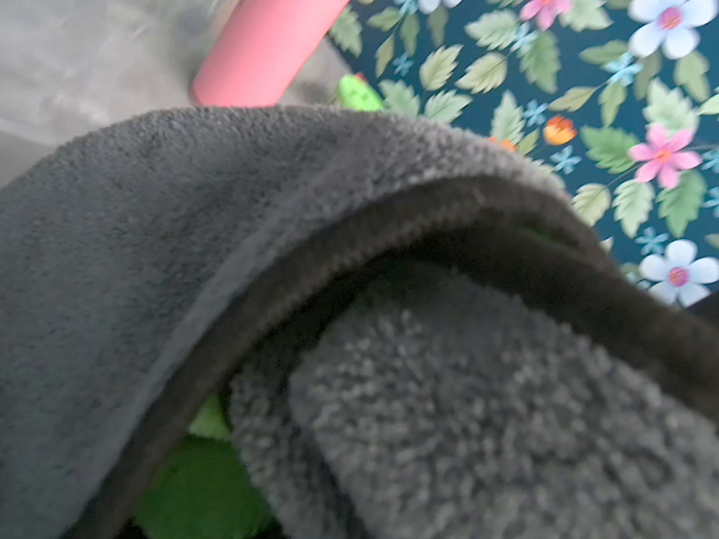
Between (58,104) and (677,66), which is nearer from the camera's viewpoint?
(58,104)

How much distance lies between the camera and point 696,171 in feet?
1.685

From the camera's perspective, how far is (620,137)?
1.811ft

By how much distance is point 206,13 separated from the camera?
489 millimetres

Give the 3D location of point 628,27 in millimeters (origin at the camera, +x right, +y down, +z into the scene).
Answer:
(332, -279, 517)

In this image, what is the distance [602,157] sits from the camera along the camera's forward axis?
57.0cm

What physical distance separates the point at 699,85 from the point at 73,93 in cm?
62.4

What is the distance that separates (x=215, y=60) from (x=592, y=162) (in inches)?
18.69

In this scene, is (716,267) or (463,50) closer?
(716,267)

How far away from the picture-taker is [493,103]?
0.629 meters

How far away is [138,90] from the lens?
36.7cm

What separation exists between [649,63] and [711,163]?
0.137 metres

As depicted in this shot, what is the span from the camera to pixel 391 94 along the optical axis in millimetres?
705

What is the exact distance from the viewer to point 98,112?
33.1 centimetres

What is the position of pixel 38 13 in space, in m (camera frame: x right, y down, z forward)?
(-0.226, -0.172, 0.343)

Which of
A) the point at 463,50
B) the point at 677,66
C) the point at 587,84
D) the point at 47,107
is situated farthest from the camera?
the point at 463,50

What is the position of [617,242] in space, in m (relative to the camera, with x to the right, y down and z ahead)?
(0.349, -0.034, 0.583)

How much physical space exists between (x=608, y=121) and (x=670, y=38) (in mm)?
108

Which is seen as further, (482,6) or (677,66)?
(482,6)

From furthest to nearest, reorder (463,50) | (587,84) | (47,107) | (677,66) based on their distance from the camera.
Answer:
(463,50) > (587,84) > (677,66) > (47,107)

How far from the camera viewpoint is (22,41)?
321 mm

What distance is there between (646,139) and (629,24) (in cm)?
13.3

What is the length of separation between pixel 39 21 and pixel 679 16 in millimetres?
628
